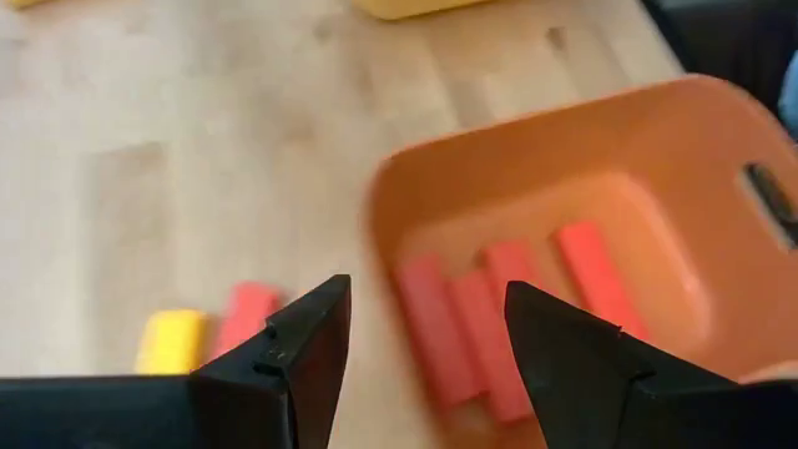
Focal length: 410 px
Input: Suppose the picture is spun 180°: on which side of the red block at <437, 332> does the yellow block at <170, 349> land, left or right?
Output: right
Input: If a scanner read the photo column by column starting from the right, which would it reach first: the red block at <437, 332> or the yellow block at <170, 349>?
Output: the red block
